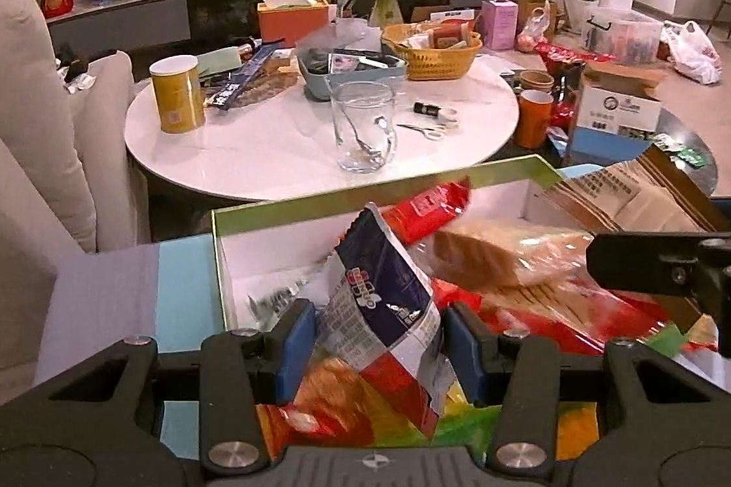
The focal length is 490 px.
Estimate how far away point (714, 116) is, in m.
1.999
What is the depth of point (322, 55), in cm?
88.8
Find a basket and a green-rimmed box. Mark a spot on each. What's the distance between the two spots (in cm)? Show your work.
Basket: at (428, 64), depth: about 93.7 cm
Green-rimmed box: at (268, 244), depth: about 36.8 cm
Difference across the image: about 35.0 cm
Depth difference = 93.7 - 36.8 = 56.9 cm
Straight-line distance = sqrt(difference across the image^2 + depth difference^2) = sqrt(35.0^2 + 56.9^2) = 66.8 cm
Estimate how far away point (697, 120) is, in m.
1.948
